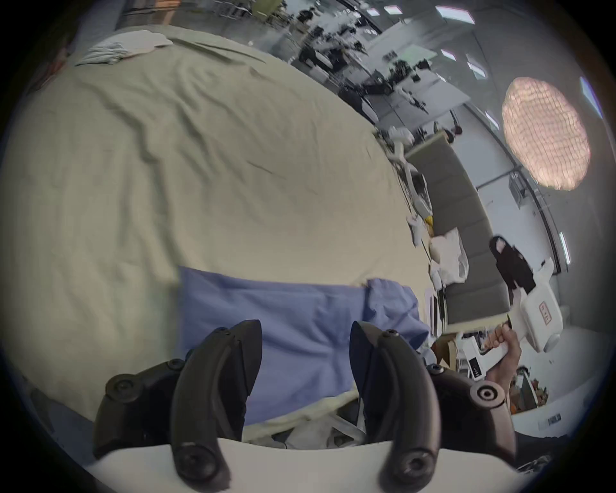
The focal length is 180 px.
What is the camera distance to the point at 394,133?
2.491 ft

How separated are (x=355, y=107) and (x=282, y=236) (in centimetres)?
260.3

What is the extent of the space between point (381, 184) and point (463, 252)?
60.4 centimetres

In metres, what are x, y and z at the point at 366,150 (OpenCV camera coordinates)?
(0.221, -0.371, 0.609)

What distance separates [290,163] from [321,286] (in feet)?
0.720

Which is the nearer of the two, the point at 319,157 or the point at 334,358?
the point at 334,358

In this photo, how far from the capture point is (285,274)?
0.230 meters

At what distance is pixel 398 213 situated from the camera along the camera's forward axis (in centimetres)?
59.1

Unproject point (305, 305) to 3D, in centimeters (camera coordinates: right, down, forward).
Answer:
(-0.3, 6.9, 20.6)

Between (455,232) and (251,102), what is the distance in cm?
101.8

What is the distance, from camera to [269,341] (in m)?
0.173

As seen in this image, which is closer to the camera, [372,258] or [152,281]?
[152,281]

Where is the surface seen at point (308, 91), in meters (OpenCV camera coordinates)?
(-0.001, -0.562, 0.501)

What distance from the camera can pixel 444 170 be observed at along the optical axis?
33.41 inches

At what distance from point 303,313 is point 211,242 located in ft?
0.431

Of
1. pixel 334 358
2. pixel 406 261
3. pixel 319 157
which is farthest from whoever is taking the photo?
pixel 406 261

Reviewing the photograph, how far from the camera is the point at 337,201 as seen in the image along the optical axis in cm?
35.9

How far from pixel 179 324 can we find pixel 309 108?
598 mm

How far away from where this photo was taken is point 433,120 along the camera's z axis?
5.859 feet

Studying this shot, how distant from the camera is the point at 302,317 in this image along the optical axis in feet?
0.658

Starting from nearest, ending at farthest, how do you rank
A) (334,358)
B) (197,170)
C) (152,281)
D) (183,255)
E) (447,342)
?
(152,281), (183,255), (197,170), (334,358), (447,342)

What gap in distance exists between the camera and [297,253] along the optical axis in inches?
9.97
